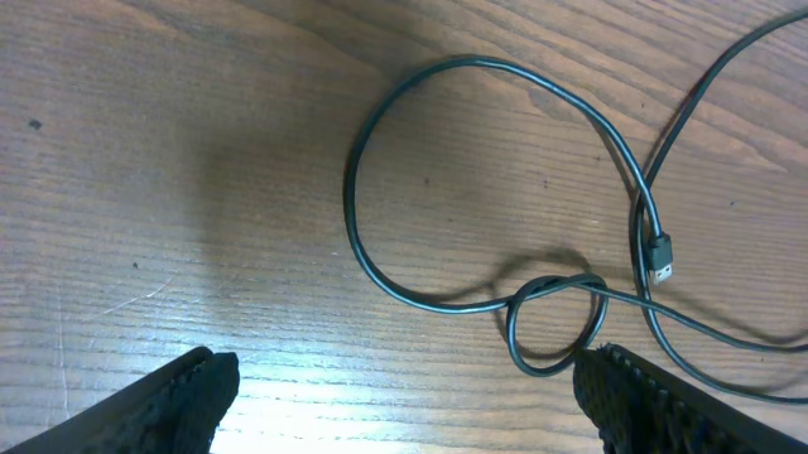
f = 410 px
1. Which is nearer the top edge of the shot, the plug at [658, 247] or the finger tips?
The plug at [658, 247] is closer to the top edge than the finger tips.
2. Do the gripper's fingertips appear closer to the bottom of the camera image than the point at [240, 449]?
No.
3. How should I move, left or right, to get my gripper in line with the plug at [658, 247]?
From what I can see, right.
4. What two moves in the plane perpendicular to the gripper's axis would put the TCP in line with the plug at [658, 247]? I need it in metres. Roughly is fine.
You'd move 0.14 metres right and 0.04 metres down.
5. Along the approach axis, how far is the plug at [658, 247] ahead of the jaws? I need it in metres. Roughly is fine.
About 0.13 metres, forward only.
